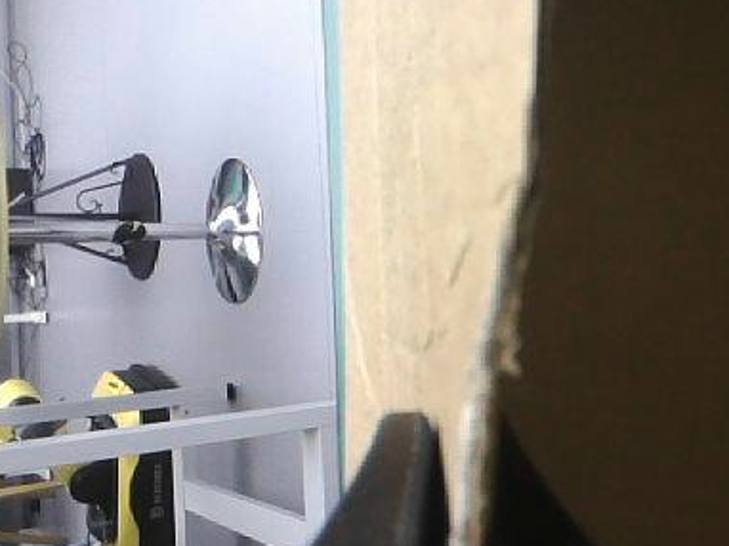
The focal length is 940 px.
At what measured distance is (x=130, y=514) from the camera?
470.5 cm

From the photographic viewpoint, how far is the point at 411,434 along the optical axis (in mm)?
109

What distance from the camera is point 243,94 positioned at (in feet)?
13.78

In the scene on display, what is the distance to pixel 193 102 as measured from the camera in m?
4.59

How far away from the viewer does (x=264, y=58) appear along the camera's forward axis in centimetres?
403.1

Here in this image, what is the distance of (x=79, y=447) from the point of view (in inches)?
130.62

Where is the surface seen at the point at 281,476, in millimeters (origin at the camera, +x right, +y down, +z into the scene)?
(-335, 831, 3945)

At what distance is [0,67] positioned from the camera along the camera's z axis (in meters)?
6.13

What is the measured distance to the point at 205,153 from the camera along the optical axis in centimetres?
455.2

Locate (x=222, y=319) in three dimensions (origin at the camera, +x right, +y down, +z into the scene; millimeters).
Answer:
(-664, 218, 4516)

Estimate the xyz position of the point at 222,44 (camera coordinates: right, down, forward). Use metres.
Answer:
(-0.642, -1.039, 4.317)

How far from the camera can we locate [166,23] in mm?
4758
